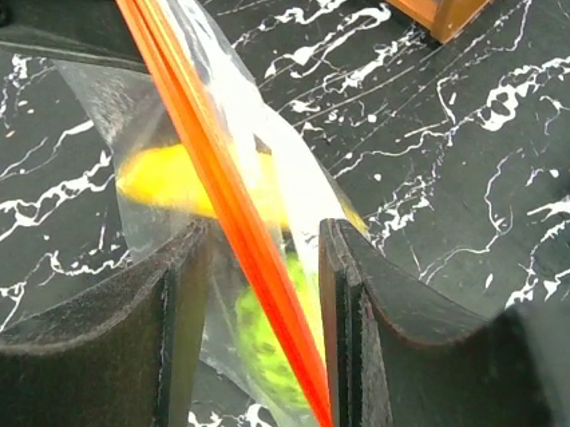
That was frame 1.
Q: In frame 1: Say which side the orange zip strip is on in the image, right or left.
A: left
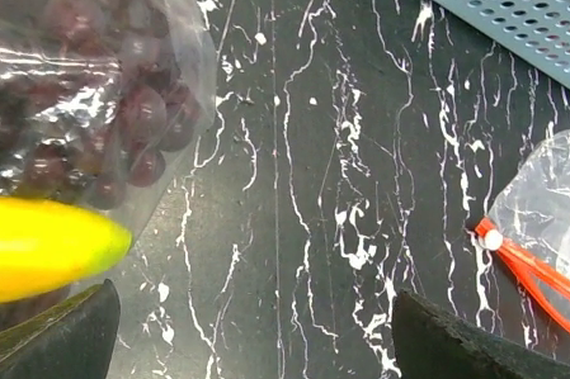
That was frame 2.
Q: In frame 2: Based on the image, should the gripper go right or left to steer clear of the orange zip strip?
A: left
